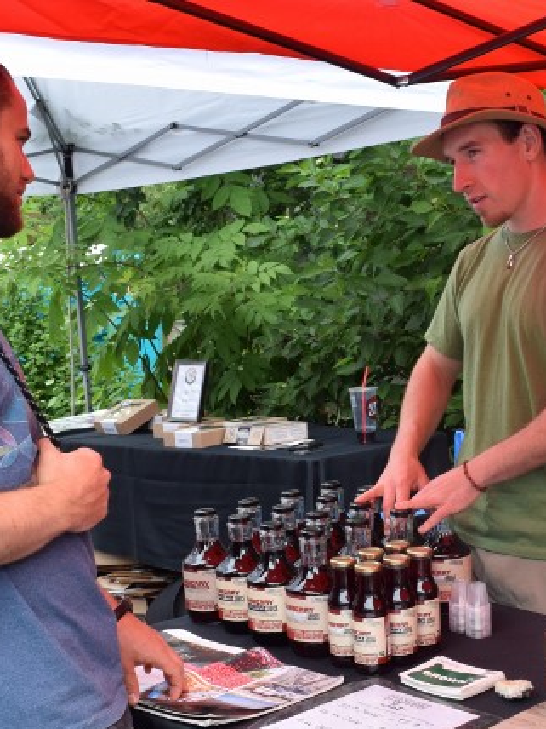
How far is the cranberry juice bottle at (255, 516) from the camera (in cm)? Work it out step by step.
Edge pixels: (238, 501), (261, 552)
Real size ≈ 10.3 cm
Apparent size = √((261 − 238)² + (552 − 501)²) = 56 px
Focal length ≈ 1070 px
Distance = focal length × real size / apparent size = 1070 × 10.3 / 56 = 196.8 cm
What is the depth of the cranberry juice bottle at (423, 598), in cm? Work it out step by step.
Edge pixels: (420, 546), (431, 648)
Real size ≈ 17.0 cm
Apparent size = √((431 − 420)² + (648 − 546)²) = 103 px
Distance = focal length × real size / apparent size = 1070 × 17.0 / 103 = 176.6 cm
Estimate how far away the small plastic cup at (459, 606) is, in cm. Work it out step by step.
Edge pixels: (459, 579), (457, 633)
Real size ≈ 9.5 cm
Apparent size = √((459 − 457)² + (633 − 579)²) = 54 px
Distance = focal length × real size / apparent size = 1070 × 9.5 / 54 = 188.2 cm
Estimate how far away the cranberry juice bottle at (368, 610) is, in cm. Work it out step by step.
Edge pixels: (367, 560), (371, 674)
Real size ≈ 17.9 cm
Apparent size = √((371 − 367)² + (674 − 560)²) = 114 px
Distance = focal length × real size / apparent size = 1070 × 17.9 / 114 = 168.0 cm
